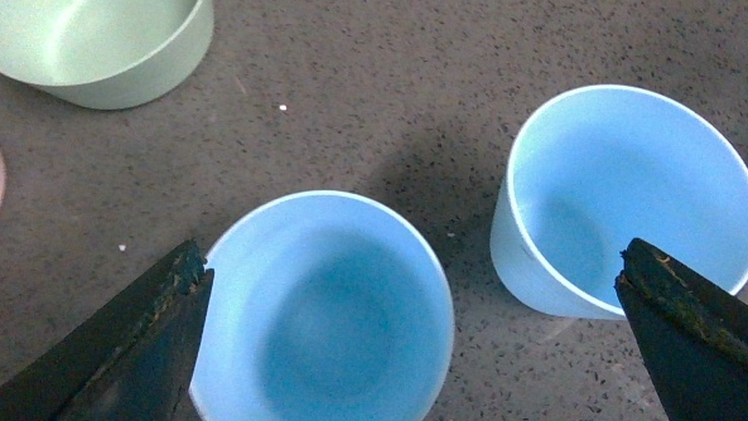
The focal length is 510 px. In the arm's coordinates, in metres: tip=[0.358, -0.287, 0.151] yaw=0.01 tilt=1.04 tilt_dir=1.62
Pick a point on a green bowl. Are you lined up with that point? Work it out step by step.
Green bowl: pixel (96, 1)
Where the gripper would land if lowered vertically: (392, 337)
Offset right in the image ≈ -0.170 m
Offset up in the image ≈ 0.184 m
Image right, in the arm's axes = (cos(yaw), sin(yaw)) = (cos(0.01), sin(0.01)) = (1.000, 0.010)
Image up, in the arm's axes = (-sin(yaw), cos(yaw)) = (-0.010, 1.000)
Move = offset right · image right + offset up · image up = -0.170 · (1.000, 0.010) + 0.184 · (-0.010, 1.000) = (-0.172, 0.182) m
Target = tip + move = (0.358, -0.287) + (-0.172, 0.182) = (0.186, -0.105) m
Length of the move = √((-0.172)² + 0.182²) = 0.250 m
Lined up (within 0.02 m)? 0.250 ≥ 0.02, so no
